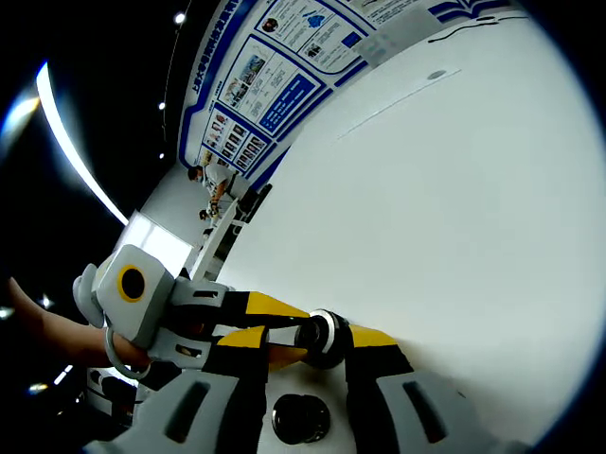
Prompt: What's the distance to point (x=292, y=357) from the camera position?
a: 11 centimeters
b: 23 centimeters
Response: a

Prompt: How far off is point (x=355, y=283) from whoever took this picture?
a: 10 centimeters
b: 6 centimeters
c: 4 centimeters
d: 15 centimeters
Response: d

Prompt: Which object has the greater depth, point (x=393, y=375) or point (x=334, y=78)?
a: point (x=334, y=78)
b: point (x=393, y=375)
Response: a

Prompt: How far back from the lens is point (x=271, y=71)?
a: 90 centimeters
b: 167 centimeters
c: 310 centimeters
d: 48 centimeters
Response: b

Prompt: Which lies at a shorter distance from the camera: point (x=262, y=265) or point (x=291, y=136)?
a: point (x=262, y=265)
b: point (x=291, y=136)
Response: a

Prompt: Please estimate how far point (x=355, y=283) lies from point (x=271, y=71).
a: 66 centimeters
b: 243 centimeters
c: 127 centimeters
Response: b

